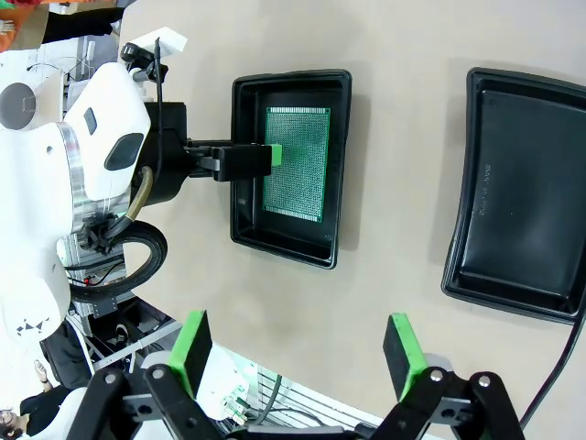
(1) What's the depth to the empty tray at pixel (517, 192)? Use inches. Leave out the unit.
Solution: 9.1
(2) Need depth of point (332, 143) from the camera. Use inches. Leave out the unit.
Solution: 12.6
(3) Say the depth of point (257, 215). Use inches. Leave out the unit.
Solution: 15.6
(4) How far off is point (330, 258) from the empty tray at pixel (517, 192)? Use inches. Leave out the unit.
Solution: 7.4
(5) What depth does the camera see point (330, 258) at? Use inches. Leave out the unit.
Solution: 12.6
(6) What's the depth of point (345, 393) in this frame? Use inches. Leave out the unit.
Solution: 15.1
(7) Depth check: which is nearer the camera, point (549, 291) or point (368, 49)?
Solution: point (549, 291)
